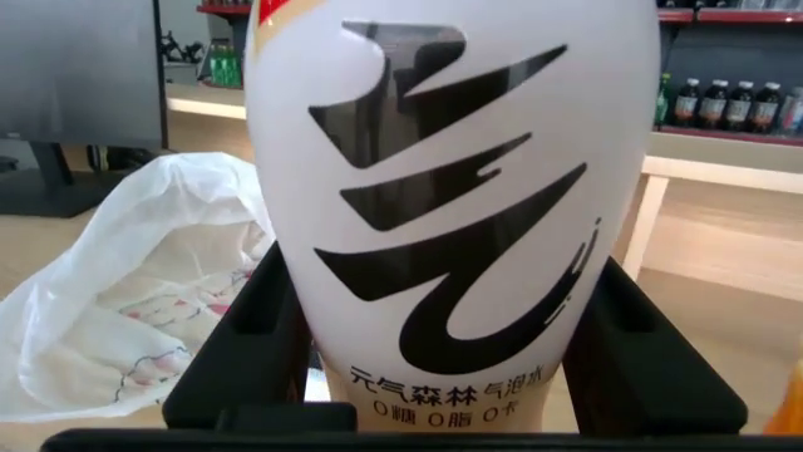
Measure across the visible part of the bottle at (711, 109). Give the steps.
Physical size: about 16.8 cm
Opposite edges: (707, 128), (719, 80)
Apparent size = sqrt((719 - 707)^2 + (128 - 80)^2) = 49 px
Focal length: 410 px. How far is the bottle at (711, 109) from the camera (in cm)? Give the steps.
Distance from the camera = focal length * physical size / apparent size = 410 * 16.8 / 49 = 140.6 cm
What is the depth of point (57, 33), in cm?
67.8
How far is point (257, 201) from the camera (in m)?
0.52
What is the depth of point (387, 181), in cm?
5.8
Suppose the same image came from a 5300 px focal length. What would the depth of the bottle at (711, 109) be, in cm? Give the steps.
Distance from the camera = focal length * physical size / apparent size = 5300 * 16.8 / 49 = 1817.1 cm
